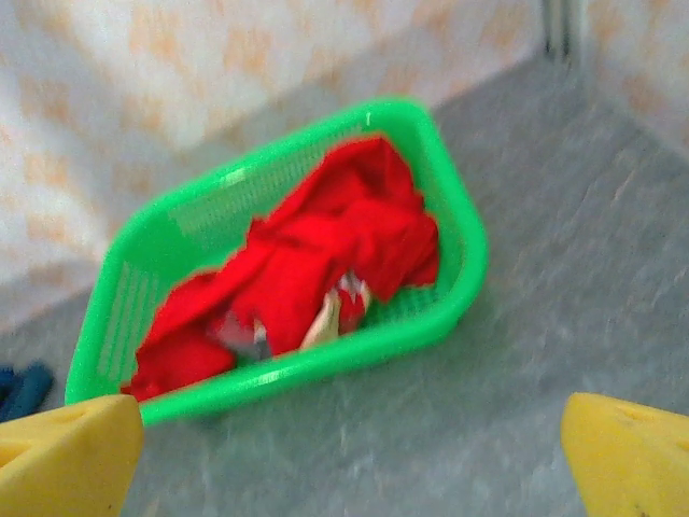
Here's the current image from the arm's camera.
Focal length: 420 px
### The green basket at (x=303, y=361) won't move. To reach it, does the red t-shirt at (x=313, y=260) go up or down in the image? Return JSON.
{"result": "down"}

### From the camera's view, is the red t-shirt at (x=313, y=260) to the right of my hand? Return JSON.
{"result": false}

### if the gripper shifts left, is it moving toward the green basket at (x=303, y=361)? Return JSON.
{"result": true}

